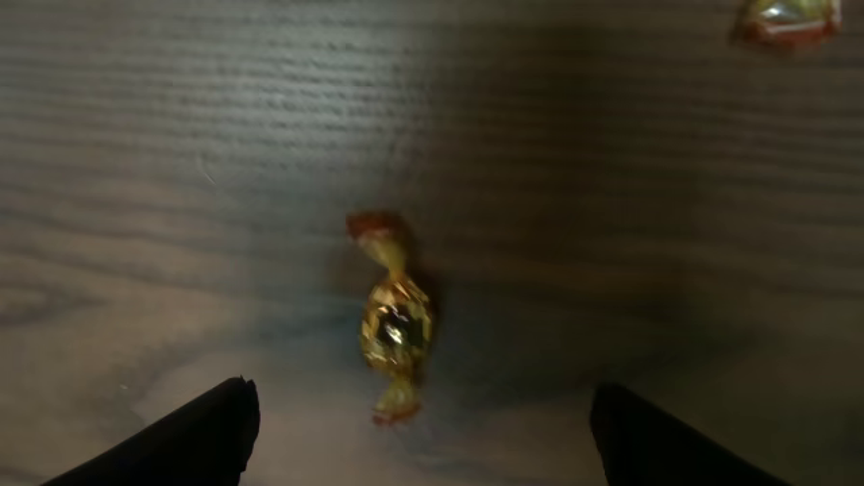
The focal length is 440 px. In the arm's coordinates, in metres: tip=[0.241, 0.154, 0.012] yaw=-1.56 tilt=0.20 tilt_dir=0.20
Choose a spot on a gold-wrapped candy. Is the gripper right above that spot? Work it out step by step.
Gold-wrapped candy: at (393, 324)
Where the gripper would land: (434, 341)
Gap right in the picture ≈ -0.010 m
Gap up in the picture ≈ 0.005 m
Picture right, in the arm's axes = (cos(yaw), sin(yaw)) = (cos(-1.56), sin(-1.56)) = (0.011, -1.000)
Picture up, in the arm's axes = (-sin(yaw), cos(yaw)) = (1.000, 0.011)
Move = gap right · picture right + gap up · picture up = -0.010 · (0.011, -1.000) + 0.005 · (1.000, 0.011) = (0.005, 0.010) m
Target = tip + move = (0.241, 0.154) + (0.005, 0.010) = (0.246, 0.164) m
Length of the move = √(0.005² + 0.010²) = 0.011 m
Lined up (within 0.02 m)? 0.011 < 0.02, so yes
